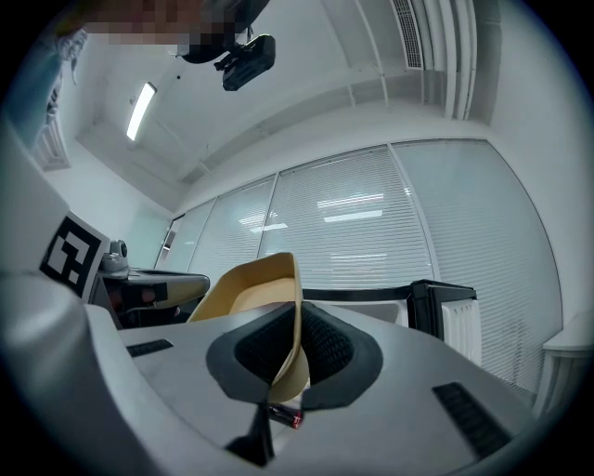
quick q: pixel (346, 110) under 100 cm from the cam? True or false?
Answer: False.
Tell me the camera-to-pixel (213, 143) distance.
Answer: 204.8 cm.
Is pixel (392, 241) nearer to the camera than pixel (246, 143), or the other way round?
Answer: Pixel (392, 241).
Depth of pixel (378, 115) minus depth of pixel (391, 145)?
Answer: 21.9 cm.
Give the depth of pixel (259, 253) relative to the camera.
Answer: 104.6 cm.
